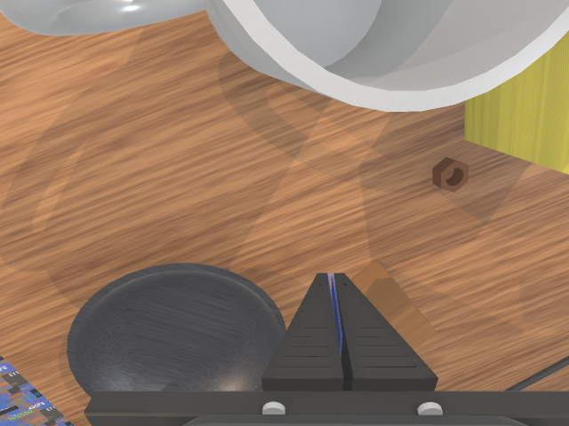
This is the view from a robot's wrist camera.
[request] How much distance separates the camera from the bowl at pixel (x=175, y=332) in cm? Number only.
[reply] 16
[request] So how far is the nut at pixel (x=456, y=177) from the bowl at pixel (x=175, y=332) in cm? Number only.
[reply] 15
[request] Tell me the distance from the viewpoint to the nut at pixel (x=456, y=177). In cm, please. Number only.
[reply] 15
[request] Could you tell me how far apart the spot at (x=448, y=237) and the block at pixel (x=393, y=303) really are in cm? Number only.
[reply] 5
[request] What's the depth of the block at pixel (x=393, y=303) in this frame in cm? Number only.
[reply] 14
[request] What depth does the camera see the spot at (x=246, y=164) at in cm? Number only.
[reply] 14
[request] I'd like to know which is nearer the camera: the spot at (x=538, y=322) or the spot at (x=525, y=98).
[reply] spot at (x=525, y=98)
